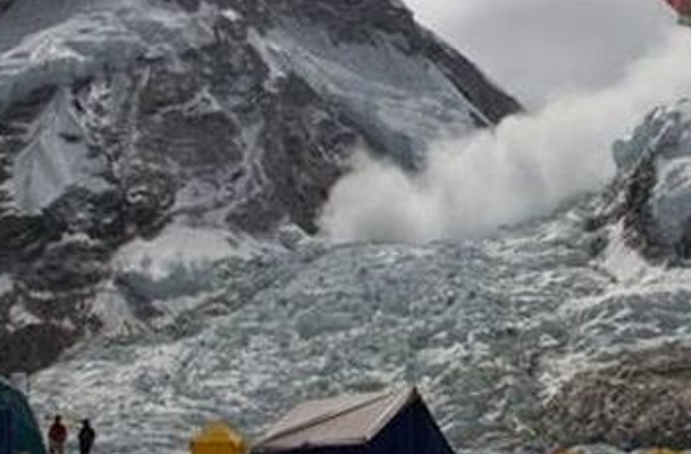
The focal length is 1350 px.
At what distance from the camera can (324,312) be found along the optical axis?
72.4m

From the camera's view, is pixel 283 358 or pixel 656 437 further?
pixel 283 358

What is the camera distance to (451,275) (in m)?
78.4

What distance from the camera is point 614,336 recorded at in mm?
69934

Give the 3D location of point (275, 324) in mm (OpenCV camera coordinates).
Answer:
(-3694, 5202, 72626)

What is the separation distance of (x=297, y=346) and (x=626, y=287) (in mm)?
21219

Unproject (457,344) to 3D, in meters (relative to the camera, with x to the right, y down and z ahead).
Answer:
(5.72, 6.04, 69.36)

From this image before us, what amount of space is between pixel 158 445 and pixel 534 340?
25681 millimetres

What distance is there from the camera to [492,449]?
55.7 metres

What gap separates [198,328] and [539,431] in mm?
24691

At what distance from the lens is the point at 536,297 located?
258 ft

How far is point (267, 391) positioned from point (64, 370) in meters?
14.6

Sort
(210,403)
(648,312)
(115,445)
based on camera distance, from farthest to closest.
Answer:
(648,312) > (210,403) > (115,445)

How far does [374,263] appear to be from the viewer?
7950 cm

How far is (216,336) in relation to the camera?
238ft

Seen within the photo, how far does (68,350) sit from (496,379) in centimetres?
2829

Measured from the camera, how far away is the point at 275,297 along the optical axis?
78.0m

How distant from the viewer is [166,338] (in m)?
76.5

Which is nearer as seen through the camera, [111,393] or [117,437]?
[117,437]

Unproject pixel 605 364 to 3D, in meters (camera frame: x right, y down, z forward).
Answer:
(12.86, 6.82, 66.33)

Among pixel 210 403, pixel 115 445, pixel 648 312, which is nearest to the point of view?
pixel 115 445

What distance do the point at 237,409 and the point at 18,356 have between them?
84.4 feet

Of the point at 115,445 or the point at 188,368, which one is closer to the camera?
the point at 115,445
